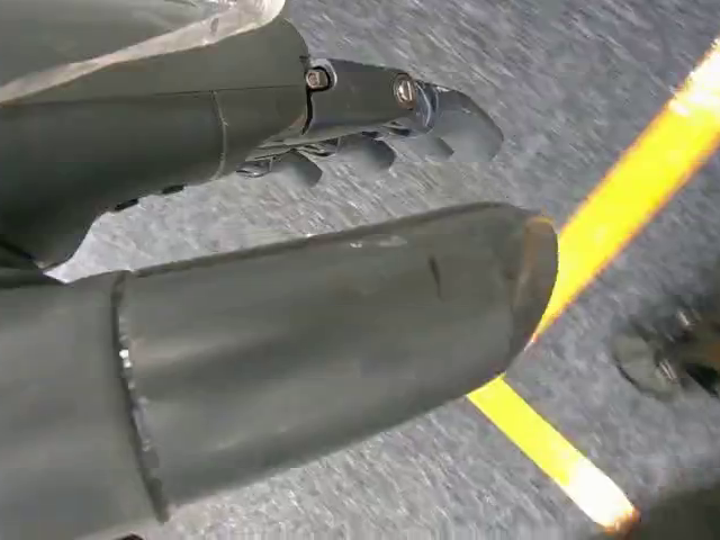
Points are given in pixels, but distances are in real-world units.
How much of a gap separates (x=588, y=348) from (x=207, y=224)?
65.6 cm

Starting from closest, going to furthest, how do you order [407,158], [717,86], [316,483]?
[717,86]
[407,158]
[316,483]

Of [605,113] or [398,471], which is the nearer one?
[605,113]

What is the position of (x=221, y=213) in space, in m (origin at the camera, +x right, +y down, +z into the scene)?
(-0.242, -0.099, 0.855)

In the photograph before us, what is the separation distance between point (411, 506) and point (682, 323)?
50.0 cm

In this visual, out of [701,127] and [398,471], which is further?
[398,471]

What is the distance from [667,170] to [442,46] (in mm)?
293

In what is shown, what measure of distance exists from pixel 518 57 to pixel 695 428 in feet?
1.526

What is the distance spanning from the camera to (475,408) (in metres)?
0.669

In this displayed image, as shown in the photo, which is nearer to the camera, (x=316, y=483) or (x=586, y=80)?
(x=586, y=80)

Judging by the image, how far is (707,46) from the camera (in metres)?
0.444

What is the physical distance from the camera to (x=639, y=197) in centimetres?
50.3

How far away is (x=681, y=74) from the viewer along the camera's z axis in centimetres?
46.0

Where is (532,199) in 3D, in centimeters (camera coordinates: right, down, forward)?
(20.5, -8.4, 56.5)

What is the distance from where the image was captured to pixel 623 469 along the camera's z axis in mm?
575

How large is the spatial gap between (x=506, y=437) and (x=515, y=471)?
0.053 metres

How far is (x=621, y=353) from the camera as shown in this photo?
541 millimetres

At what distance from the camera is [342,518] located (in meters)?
0.849

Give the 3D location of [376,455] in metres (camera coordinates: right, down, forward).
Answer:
(0.027, 0.302, 0.783)

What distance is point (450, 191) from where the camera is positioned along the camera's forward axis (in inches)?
24.38

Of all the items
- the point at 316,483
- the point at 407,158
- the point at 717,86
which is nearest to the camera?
the point at 717,86

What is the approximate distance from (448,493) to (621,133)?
1.820ft

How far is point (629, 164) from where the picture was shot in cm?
50.1
